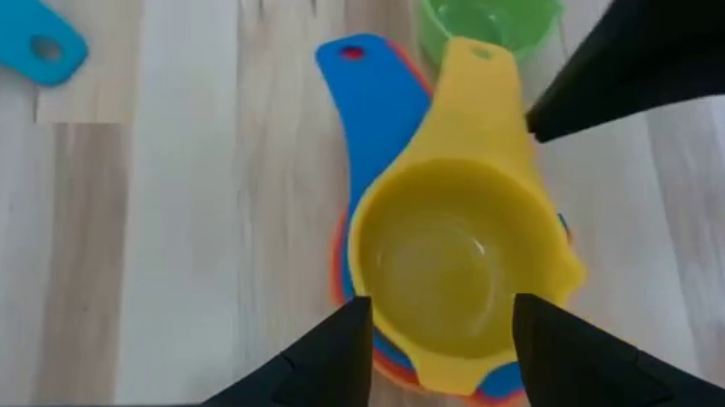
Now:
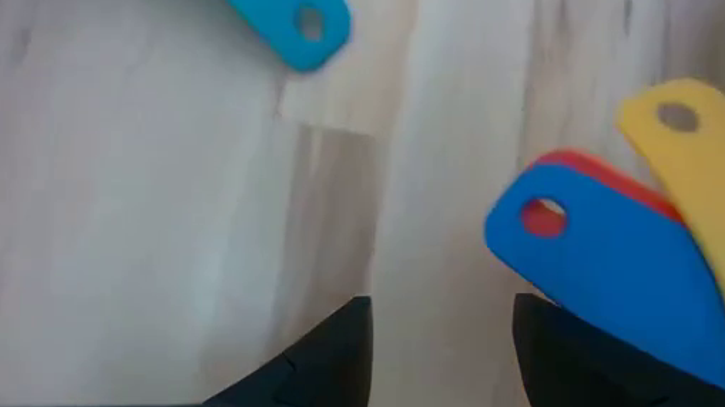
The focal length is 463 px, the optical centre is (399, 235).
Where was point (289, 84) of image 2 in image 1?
[42, 96]
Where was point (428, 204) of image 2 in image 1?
[168, 162]
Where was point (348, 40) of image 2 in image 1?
[87, 57]
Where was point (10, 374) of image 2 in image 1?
out of view
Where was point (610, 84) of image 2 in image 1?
[305, 52]
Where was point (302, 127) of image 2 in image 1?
[57, 125]
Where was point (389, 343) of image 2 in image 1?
[150, 265]
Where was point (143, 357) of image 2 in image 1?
out of view
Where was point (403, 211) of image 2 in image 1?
[149, 170]
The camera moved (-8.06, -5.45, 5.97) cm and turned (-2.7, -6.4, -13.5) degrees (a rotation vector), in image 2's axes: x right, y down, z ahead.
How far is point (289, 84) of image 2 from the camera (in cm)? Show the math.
Match in image 1: (42, 96)
Lens distortion: small
Without the rotation = (42, 96) rotated by (2.7, 6.4, 13.5) degrees = (153, 13)
Parallax in x = 153 - 289 = -136 px
Pixels from centre = 153 - 399 = -246 px
Depth = (focal length * move right - pixels from centre * move ahead) / parallax = (463 * (-8.06) - (-246) * 5.97) / (-136) = (-3731.78 - (-1468.62)) / (-136) = -2263.16 / (-136) = 16.6 cm
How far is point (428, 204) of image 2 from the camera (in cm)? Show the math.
Match in image 1: (168, 162)
Lens distortion: small
Without the rotation = (168, 162) rotated by (2.7, 6.4, 13.5) degrees = (252, 99)
Parallax in x = 252 - 428 = -176 px
Pixels from centre = 252 - 399 = -147 px
Depth = (focal length * move right - pixels from centre * move ahead) / parallax = (463 * (-8.06) - (-147) * 5.97) / (-176) = (-3731.78 - (-877.59)) / (-176) = -2854.19 / (-176) = 16.2 cm
